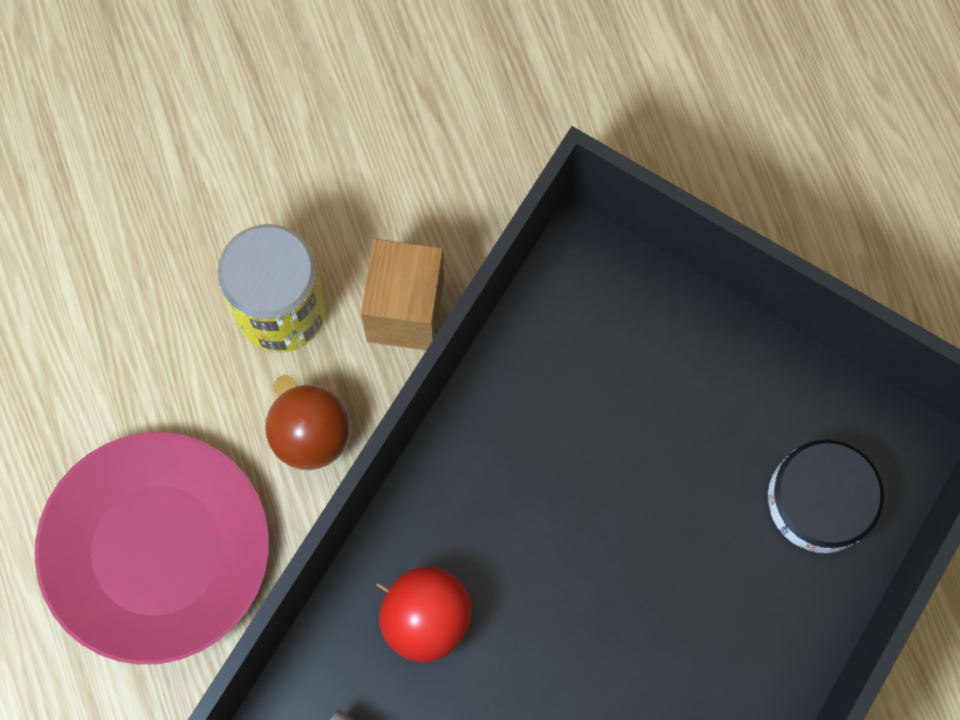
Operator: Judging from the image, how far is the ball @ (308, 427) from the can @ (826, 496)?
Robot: Around 0.40 m, point to point.
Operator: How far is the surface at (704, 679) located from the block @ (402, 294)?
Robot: roughly 0.38 m
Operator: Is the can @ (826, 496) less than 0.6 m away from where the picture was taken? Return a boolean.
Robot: False
